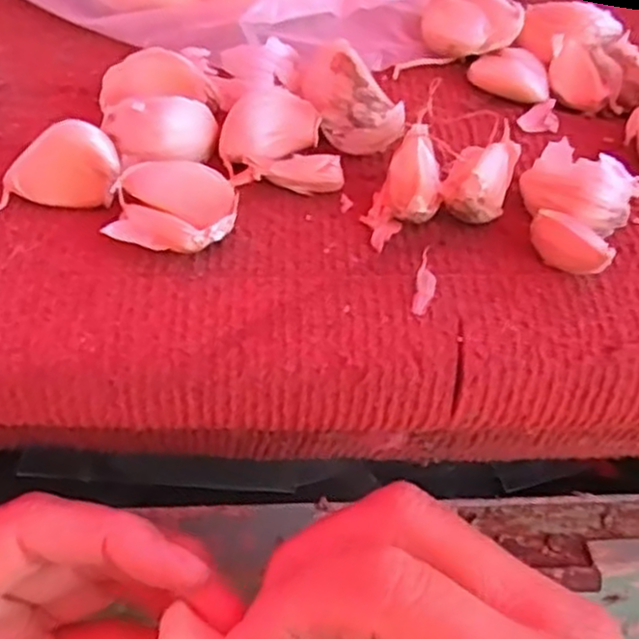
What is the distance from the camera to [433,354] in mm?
192

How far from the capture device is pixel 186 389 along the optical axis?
188mm

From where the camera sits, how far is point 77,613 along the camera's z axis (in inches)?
8.88

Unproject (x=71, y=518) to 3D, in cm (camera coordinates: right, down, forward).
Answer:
(-6.2, 5.0, 18.8)

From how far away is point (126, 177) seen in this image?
202 mm

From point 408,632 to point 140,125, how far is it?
0.496 feet

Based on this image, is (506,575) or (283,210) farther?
(283,210)

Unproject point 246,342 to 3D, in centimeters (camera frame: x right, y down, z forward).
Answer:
(-1.8, 0.6, 18.9)

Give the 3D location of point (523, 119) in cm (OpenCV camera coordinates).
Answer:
(6.8, -6.6, 24.9)

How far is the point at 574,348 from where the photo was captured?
19.4cm

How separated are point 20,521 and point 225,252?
8.7 cm

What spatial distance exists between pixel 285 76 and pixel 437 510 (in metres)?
0.146

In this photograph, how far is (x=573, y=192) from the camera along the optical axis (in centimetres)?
20.9

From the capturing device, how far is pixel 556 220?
0.204 metres

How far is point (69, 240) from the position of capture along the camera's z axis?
0.205 meters

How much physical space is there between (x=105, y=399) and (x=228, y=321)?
36mm

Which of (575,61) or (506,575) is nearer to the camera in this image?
(506,575)

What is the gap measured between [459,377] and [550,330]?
27 mm

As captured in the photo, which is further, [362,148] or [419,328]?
[362,148]

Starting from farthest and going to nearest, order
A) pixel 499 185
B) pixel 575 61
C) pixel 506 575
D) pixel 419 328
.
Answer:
pixel 575 61
pixel 499 185
pixel 419 328
pixel 506 575

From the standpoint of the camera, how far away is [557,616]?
0.552 ft

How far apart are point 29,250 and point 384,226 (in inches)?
3.81

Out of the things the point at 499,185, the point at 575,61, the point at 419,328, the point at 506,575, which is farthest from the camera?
the point at 575,61
